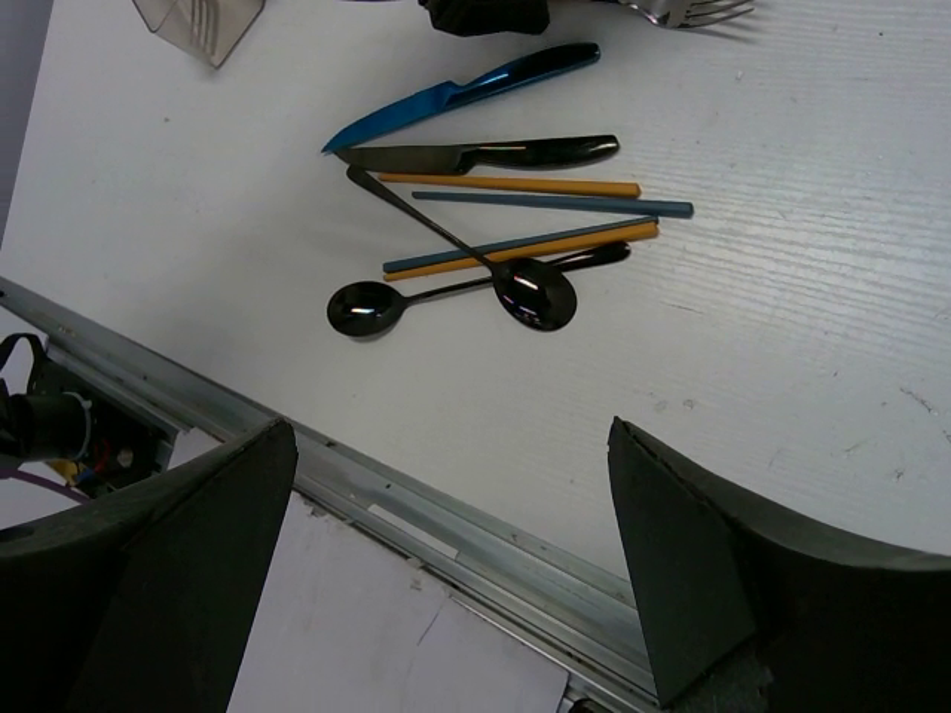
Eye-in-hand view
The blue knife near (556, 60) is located 11.7 inches from the end effector's fingertips.
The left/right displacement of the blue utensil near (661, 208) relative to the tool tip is 4.3 inches right.
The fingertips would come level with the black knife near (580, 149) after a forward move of 9.5 inches.
